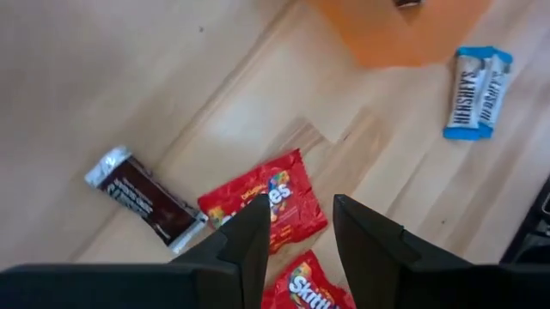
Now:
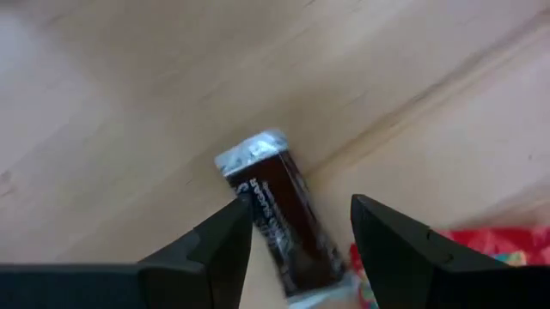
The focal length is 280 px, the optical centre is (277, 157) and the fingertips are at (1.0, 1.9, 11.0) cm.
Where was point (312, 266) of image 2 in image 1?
[174, 217]
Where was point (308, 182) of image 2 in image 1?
[155, 171]
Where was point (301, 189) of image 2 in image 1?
[150, 175]
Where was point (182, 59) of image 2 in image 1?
[39, 116]
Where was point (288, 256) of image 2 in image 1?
[156, 216]
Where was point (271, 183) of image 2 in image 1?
[129, 177]
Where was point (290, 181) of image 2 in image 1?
[140, 173]
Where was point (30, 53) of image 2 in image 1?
out of view
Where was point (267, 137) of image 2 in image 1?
[116, 152]
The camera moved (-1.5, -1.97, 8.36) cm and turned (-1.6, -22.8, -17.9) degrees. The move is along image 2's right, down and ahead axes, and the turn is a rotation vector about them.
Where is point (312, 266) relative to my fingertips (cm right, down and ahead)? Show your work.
Match in image 1: (174, 217)
Lens distortion: small
Corrected for the turn = (174, 217) rotated by (1.6, 22.8, 17.9) degrees = (277, 190)
Parallax in y = 190 - 266 = -76 px
Pixels from centre = 190 - 157 = 33 px
Depth = (focal length * move down - pixels from centre * move ahead) / parallax = (280 * (-1.97) - 33 * 8.36) / (-76) = (-551.6 - 275.88) / (-76) = -827.48 / (-76) = 10.9 cm
Right of the camera = (x - centre x) * depth / focal length = (312 - 277) * 10.9 / 280 = 1.4 cm
Down from the camera = (y - centre y) * depth / focal length = (266 - 157) * 10.9 / 280 = 4.2 cm
Offset = (right, down, depth) - fingertips = (1.4, 4.2, 10.9) - (1.0, 1.9, 11.0) = (0.4, 2.3, -0.1) cm
Would closing now pinch that exact spot? no
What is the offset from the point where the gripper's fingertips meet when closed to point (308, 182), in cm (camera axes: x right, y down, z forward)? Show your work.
Match in image 1: (155, 171)
Lens distortion: small
Corrected for the turn = (155, 171) rotated by (1.6, 22.8, 17.9) degrees = (274, 144)
Parallax in y = 144 - 182 = -38 px
Pixels from centre = 144 - 157 = -13 px
Depth = (focal length * move down - pixels from centre * move ahead) / parallax = (280 * (-1.97) - (-13) * 8.36) / (-38) = (-551.6 - (-108.68)) / (-38) = -442.92 / (-38) = 11.7 cm
Right of the camera = (x - centre x) * depth / focal length = (308 - 277) * 11.7 / 280 = 1.3 cm
Down from the camera = (y - centre y) * depth / focal length = (182 - 157) * 11.7 / 280 = 1.0 cm
Offset = (right, down, depth) - fingertips = (1.3, 1.0, 11.7) - (1.0, 1.9, 11.0) = (0.3, -0.9, 0.7) cm
Would closing now pinch that exact spot? maybe
